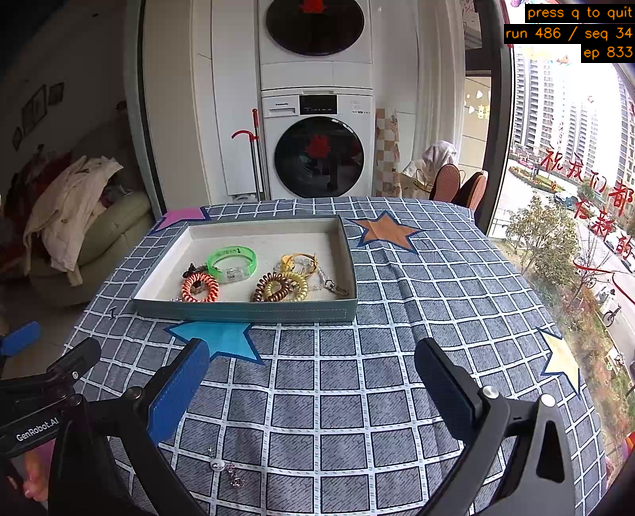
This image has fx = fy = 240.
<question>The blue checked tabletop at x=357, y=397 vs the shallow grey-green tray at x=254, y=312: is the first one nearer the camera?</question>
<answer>Yes</answer>
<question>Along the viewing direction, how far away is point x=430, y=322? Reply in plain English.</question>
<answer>The z-distance from the camera to point x=430, y=322 is 26.2 cm.</answer>
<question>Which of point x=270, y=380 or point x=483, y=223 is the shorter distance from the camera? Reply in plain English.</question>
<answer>Between point x=270, y=380 and point x=483, y=223, the one more in the foreground is point x=270, y=380.</answer>
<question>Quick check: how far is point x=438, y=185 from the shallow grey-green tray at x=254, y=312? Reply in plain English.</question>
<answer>Point x=438, y=185 and the shallow grey-green tray at x=254, y=312 are 86.4 cm apart.</answer>
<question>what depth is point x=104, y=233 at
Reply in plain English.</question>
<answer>Relative to the camera, point x=104, y=233 sits at a depth of 75.6 cm.</answer>
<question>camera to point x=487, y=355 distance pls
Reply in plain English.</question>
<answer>From the lens, point x=487, y=355 is about 21.6 cm away.</answer>
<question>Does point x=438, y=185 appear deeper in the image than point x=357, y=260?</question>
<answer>Yes</answer>
